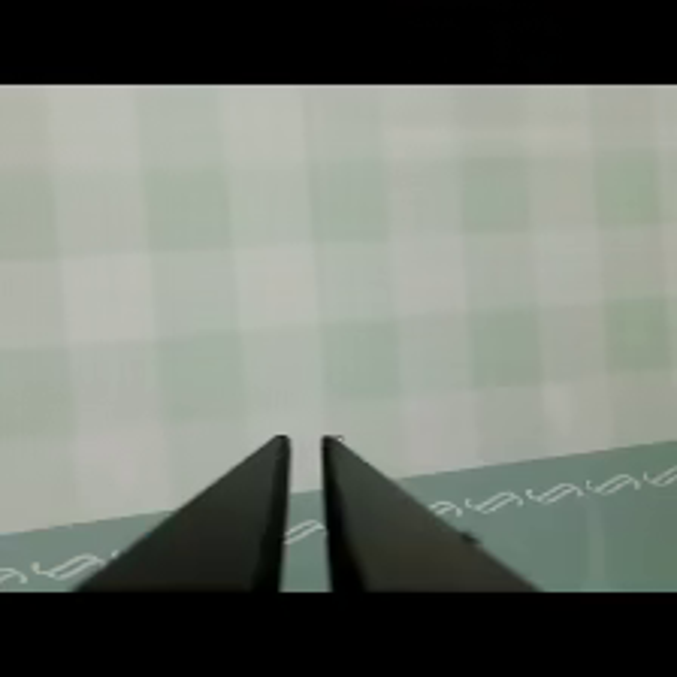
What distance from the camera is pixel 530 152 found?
381 millimetres

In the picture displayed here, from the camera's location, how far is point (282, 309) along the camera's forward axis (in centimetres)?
35.0

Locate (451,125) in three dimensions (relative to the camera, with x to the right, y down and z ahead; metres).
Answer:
(0.070, -0.115, 0.370)

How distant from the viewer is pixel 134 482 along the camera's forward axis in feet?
1.090

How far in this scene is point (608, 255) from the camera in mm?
393

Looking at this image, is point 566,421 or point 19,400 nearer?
point 19,400

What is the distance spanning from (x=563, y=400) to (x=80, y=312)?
249mm

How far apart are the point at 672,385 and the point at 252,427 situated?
23.6cm

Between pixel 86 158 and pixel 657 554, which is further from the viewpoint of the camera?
pixel 657 554

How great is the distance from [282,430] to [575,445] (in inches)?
6.31

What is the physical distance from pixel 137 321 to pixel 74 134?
89 millimetres

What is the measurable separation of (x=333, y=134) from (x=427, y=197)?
0.187 ft

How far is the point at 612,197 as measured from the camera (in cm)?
39.3

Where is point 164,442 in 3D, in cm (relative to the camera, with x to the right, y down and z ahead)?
(-7.0, 4.3, 33.6)

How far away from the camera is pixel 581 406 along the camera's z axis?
389 mm

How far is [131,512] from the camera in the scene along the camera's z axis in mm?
332

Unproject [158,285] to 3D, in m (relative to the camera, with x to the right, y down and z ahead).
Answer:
(-0.072, -0.030, 0.335)

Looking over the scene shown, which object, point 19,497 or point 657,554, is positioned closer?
point 19,497

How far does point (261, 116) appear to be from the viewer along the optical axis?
0.347 meters

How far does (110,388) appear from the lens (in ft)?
1.082
